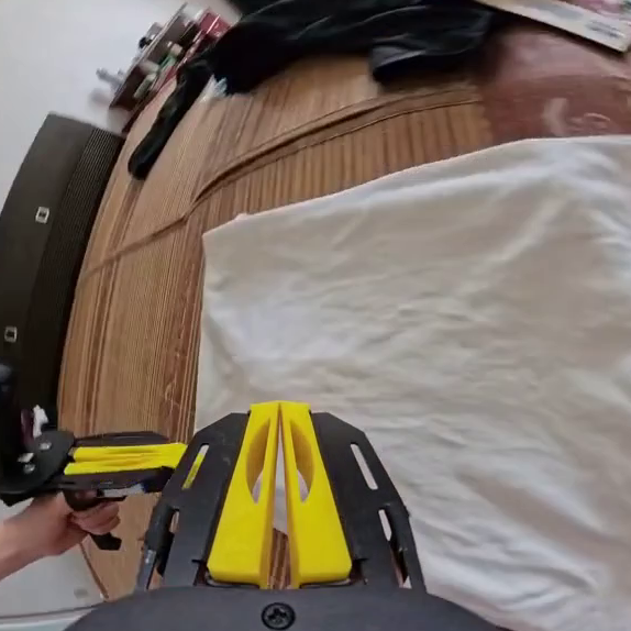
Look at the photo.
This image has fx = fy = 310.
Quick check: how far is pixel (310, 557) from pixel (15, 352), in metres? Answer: 1.86 m
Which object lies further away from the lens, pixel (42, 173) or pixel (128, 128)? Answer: pixel (128, 128)
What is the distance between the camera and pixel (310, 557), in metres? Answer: 0.05 m
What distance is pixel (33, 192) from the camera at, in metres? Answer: 1.22 m
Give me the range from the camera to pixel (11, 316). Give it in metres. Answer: 1.12 m
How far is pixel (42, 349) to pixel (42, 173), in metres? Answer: 1.01 m
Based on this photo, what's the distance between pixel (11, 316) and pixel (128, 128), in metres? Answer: 1.31 m
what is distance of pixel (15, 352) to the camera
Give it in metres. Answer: 1.12 m
